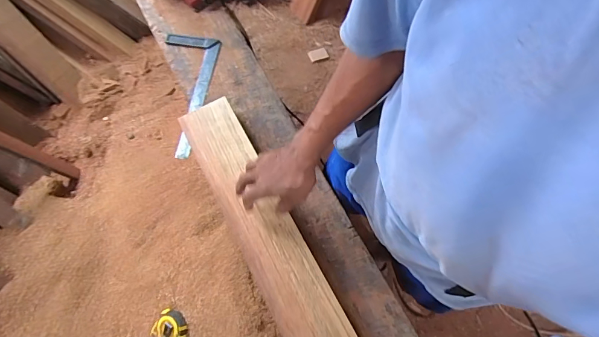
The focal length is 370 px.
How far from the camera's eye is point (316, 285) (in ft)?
2.111

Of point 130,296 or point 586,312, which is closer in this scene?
point 586,312

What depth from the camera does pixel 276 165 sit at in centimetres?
57.6

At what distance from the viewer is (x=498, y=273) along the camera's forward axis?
32.9 centimetres

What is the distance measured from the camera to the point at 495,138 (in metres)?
0.236

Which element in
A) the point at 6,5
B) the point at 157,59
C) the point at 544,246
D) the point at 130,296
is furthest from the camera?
the point at 157,59

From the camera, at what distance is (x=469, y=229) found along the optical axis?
0.314 meters

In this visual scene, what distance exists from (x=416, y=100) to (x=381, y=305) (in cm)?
49.0

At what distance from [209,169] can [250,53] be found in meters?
0.312

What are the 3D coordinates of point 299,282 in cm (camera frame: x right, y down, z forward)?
(0.1, 19.8, 64.6)

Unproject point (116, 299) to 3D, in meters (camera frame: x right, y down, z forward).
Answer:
(-0.398, 0.285, 0.816)

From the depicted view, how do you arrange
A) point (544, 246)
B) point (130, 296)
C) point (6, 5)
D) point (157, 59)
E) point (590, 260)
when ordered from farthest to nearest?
point (157, 59) → point (6, 5) → point (130, 296) → point (544, 246) → point (590, 260)

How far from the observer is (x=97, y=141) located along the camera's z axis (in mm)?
1102

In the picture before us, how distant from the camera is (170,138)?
1077 mm

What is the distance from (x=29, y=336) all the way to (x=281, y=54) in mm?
1203

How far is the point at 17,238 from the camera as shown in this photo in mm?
841

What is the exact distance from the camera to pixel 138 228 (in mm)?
873

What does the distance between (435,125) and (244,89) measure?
621 mm

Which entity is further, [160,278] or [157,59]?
[157,59]

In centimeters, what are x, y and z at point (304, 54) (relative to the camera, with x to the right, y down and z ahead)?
(2.1, -46.8, 152.9)

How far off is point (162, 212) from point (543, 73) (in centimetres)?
84.2

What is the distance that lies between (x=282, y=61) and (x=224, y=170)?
0.901 m

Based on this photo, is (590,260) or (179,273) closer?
(590,260)
